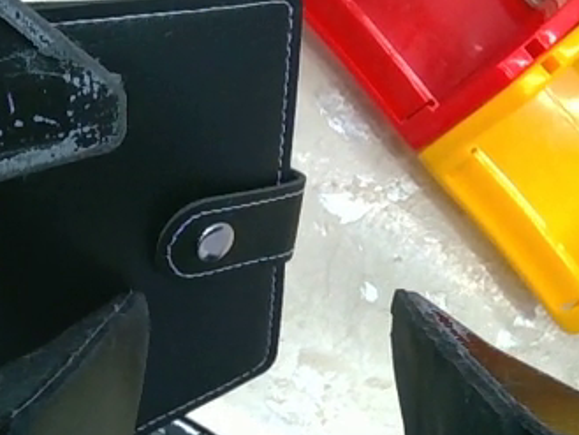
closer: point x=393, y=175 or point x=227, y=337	point x=227, y=337
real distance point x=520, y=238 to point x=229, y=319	0.208 m
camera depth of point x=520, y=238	0.337 m
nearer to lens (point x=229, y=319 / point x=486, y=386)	point x=486, y=386
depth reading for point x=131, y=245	0.144 m
